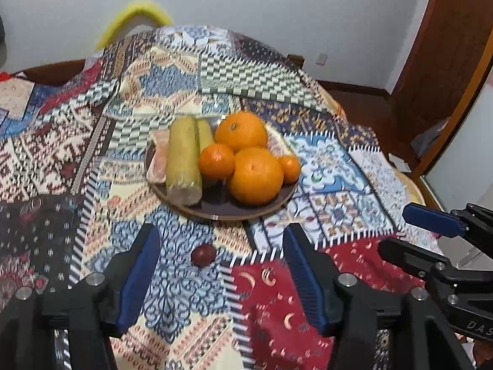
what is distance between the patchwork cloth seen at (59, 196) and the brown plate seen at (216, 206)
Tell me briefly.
I'd say 176 mm.
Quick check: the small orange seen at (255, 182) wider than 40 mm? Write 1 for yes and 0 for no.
1
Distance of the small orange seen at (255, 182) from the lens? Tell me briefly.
260 mm or so.
